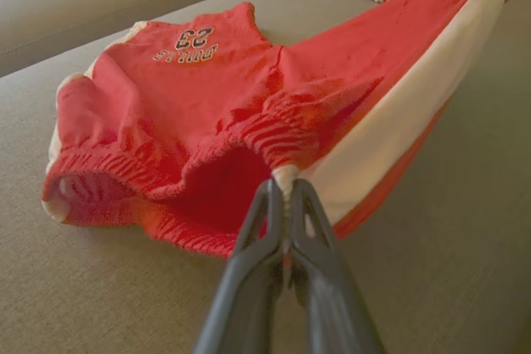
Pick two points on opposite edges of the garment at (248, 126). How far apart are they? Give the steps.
Real size ≈ 20.9 cm
Edge pixels: (47, 171), (458, 81)
Apparent size = √((458 − 47)² + (171 − 81)²) = 421 px
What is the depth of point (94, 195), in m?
0.205
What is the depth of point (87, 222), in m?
0.221
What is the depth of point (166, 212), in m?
0.185
